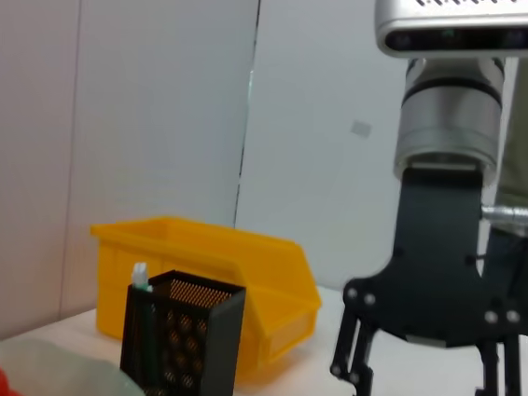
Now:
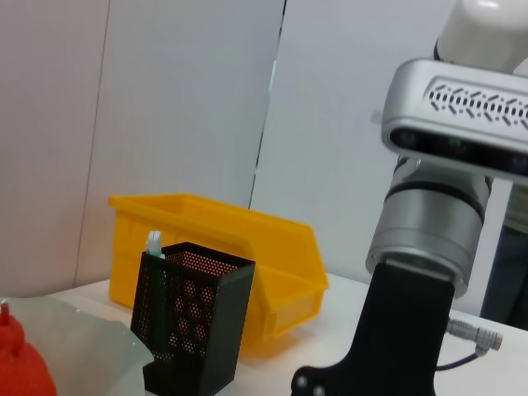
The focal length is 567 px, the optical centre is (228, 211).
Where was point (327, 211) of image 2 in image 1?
[314, 224]
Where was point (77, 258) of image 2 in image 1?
[61, 290]
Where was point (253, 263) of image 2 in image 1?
[244, 288]
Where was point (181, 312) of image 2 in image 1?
[176, 346]
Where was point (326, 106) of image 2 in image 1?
[306, 119]
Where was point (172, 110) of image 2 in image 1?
[151, 132]
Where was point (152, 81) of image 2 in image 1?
[129, 104]
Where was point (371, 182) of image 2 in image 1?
[356, 193]
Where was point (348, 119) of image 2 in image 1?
[329, 131]
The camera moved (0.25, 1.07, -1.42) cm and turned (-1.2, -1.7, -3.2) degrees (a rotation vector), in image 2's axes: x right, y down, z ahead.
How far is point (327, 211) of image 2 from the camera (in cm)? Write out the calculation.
In image 1: (314, 224)
Lens distortion: small
Without the rotation = (314, 224) rotated by (1.2, 1.7, 3.2) degrees = (331, 217)
Disparity in y = 217 - 211 = 6 px, too small to triangulate
Estimated depth ≈ 95.2 cm
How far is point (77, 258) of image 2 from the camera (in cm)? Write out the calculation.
In image 1: (61, 290)
Lens distortion: small
Without the rotation = (61, 290) rotated by (1.2, 1.7, 3.2) degrees = (76, 268)
Disparity in y = 268 - 258 = 10 px
Pixels from centre = 268 - 211 = 57 px
Depth = (focal length · move down - pixels from centre · move ahead) / disparity = (567 · 1.07 - 57 · (-1.42)) / 10 = (606.69 - (-80.94)) / 10 = 687.63 / 10 = 68.8 cm
